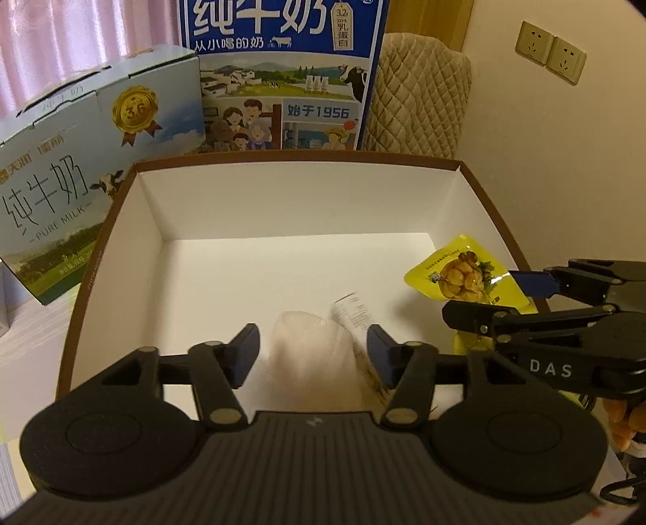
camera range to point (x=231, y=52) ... 0.270 meters
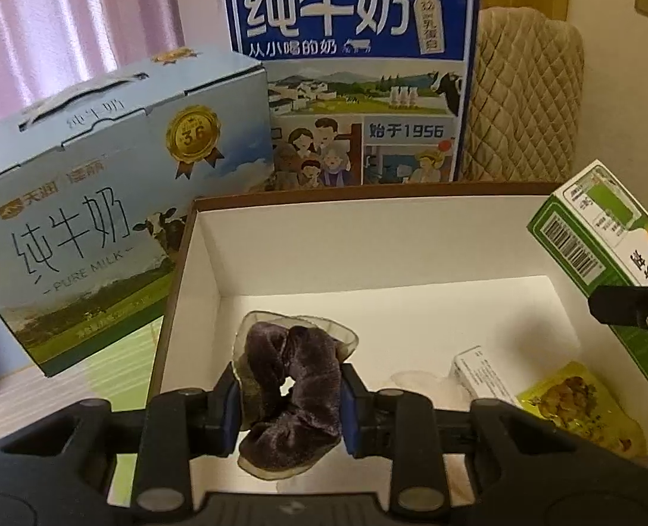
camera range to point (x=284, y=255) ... 0.386 meters
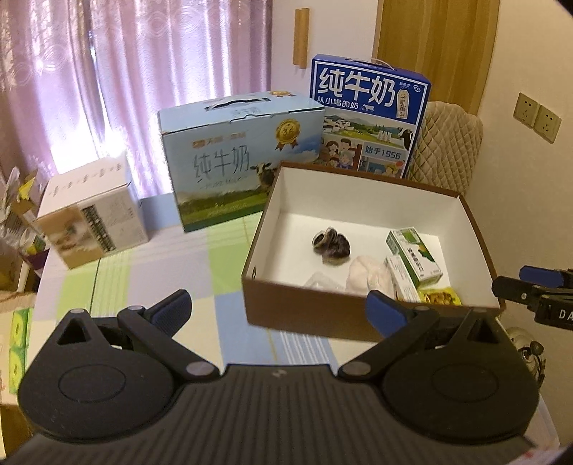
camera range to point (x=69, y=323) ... 0.068 meters
